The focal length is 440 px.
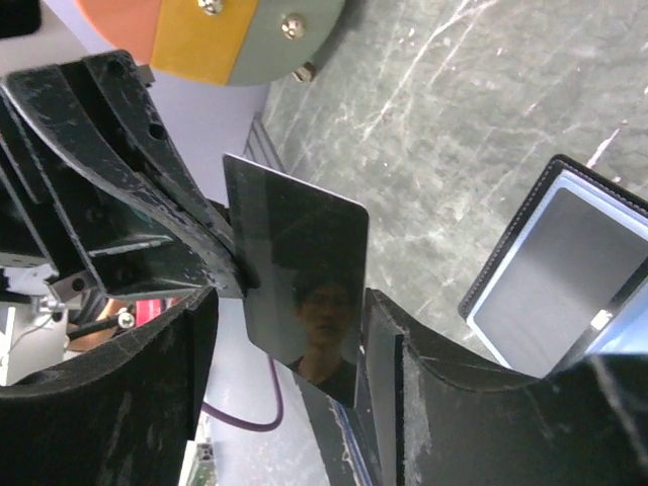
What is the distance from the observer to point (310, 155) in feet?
1.623

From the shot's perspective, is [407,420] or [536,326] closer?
[407,420]

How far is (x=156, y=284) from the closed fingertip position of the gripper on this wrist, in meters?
0.074

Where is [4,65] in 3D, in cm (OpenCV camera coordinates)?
(-13.4, -7.4, 17.6)

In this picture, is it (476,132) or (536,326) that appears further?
(476,132)

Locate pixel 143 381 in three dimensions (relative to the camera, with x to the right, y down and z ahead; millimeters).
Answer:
(-35, 27, 83)

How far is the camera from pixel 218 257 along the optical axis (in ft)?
0.512

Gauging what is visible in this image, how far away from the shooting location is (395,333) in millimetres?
99

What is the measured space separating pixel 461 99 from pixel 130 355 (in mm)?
263

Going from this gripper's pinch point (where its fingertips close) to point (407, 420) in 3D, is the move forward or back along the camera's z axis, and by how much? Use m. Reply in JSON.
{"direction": "back", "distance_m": 0.062}

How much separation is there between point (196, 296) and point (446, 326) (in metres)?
0.190

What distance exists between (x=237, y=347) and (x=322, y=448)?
296 millimetres

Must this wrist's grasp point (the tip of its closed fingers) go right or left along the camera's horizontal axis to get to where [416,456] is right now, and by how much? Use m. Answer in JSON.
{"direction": "right", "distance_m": 0.029}

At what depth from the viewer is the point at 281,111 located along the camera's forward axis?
592 mm

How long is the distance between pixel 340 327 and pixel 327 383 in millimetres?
29

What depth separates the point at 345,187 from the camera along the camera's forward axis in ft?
1.363

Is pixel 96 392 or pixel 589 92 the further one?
pixel 589 92

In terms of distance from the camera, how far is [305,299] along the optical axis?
0.472ft

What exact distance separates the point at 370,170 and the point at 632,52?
20.8cm

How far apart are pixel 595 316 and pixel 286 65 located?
0.382 meters

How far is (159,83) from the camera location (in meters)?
0.611

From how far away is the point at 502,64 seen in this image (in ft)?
0.843

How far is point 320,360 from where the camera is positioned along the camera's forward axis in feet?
0.507

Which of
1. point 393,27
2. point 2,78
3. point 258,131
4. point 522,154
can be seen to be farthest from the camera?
point 258,131

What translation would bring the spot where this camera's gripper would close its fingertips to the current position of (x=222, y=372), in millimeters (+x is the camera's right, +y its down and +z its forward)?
(-160, 199, 583)

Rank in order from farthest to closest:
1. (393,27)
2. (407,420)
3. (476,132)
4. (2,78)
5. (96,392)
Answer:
(393,27)
(476,132)
(2,78)
(407,420)
(96,392)

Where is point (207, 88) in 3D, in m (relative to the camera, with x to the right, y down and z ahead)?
(-0.174, -0.230, 0.644)
